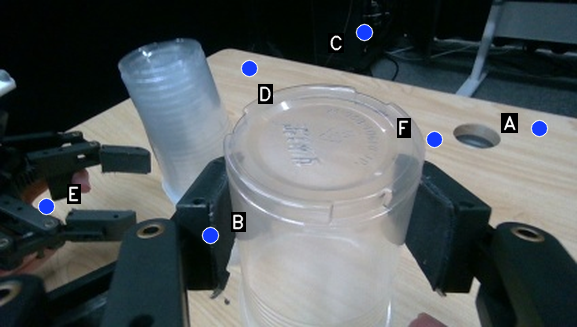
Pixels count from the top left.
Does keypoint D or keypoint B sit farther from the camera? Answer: keypoint D
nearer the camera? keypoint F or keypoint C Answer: keypoint F
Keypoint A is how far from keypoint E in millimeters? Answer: 601
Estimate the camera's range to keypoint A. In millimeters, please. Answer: 352
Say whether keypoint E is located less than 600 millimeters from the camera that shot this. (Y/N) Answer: Y
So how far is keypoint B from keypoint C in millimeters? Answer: 1760
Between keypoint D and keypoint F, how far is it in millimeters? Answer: 377
